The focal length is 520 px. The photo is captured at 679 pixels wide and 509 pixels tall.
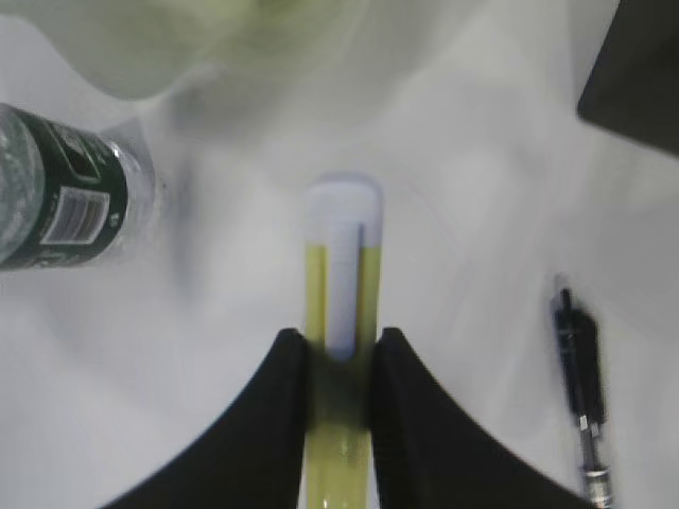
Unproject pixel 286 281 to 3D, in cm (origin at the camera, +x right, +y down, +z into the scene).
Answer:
(-2.7, 2.3, 25.3)

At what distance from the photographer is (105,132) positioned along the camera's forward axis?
0.263 metres

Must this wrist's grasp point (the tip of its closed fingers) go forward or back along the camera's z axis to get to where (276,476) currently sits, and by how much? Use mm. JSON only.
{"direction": "back", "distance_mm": 55}

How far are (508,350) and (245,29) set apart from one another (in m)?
0.196

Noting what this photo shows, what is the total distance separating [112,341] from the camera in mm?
261

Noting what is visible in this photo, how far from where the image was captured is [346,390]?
110 mm

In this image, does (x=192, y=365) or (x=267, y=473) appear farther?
(x=192, y=365)

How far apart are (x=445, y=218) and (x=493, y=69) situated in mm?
73

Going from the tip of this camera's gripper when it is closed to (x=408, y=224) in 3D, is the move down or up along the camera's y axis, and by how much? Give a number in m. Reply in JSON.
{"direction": "up", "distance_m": 0.030}

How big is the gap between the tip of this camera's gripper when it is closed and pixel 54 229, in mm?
127

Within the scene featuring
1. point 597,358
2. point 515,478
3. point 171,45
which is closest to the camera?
point 515,478

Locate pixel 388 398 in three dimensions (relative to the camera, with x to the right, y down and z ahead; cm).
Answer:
(0.8, 2.9, 9.1)

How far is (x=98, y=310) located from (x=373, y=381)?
0.664ft

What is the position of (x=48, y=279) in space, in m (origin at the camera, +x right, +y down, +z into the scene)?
(-0.149, 0.023, 0.266)

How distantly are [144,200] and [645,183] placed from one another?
0.753ft

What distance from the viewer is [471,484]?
6.3 cm

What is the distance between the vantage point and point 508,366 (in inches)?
9.51

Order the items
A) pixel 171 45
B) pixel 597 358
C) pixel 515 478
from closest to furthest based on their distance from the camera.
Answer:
1. pixel 515 478
2. pixel 597 358
3. pixel 171 45

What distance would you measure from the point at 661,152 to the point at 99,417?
29.3cm

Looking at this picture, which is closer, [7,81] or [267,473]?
[267,473]

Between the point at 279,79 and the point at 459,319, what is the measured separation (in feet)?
0.473

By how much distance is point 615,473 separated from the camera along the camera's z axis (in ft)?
0.775

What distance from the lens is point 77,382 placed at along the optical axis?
263mm

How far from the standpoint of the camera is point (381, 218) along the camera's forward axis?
248 mm

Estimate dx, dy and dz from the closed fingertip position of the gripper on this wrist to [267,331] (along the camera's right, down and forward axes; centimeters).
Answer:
(-3.5, 2.2, 13.2)

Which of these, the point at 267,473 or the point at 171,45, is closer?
the point at 267,473

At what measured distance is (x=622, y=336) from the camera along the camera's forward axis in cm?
23.7
